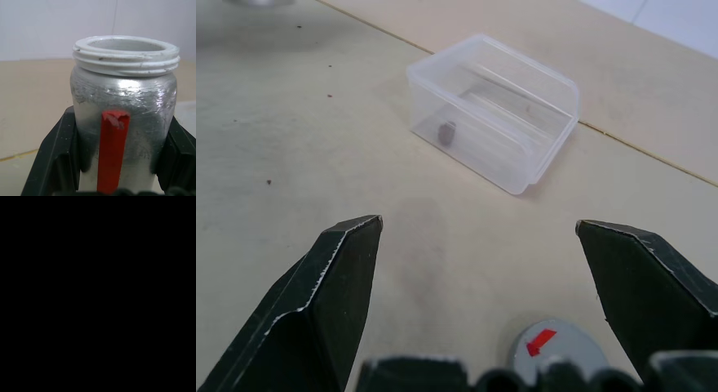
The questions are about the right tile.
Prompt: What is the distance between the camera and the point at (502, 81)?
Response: 27.9cm

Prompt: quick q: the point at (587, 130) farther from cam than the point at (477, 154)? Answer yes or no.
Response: Yes

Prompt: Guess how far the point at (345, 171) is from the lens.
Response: 19.0cm

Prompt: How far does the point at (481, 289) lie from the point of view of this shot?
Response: 16.2cm

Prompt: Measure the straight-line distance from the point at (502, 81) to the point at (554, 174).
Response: 9.8cm

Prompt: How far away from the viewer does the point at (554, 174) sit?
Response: 23.9cm

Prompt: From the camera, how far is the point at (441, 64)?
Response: 21.6cm

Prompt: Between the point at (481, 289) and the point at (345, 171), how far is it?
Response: 10.3cm

